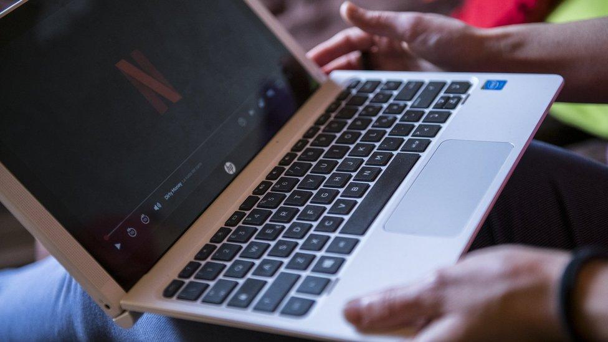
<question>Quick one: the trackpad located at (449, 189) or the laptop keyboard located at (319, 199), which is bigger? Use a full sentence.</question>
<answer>Of the trackpad located at (449, 189) and the laptop keyboard located at (319, 199), the bigger one in real life is the laptop keyboard.</answer>
